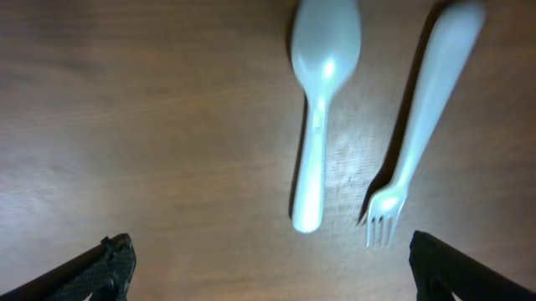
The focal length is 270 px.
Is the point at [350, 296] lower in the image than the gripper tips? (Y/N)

Y.

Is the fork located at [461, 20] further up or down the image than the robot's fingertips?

Up.

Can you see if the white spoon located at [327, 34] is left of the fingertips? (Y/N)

N.

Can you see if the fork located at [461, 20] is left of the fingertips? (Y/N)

N.

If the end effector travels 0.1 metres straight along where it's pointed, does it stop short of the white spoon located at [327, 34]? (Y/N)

N.

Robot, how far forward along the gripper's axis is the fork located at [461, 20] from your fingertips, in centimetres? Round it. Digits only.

7

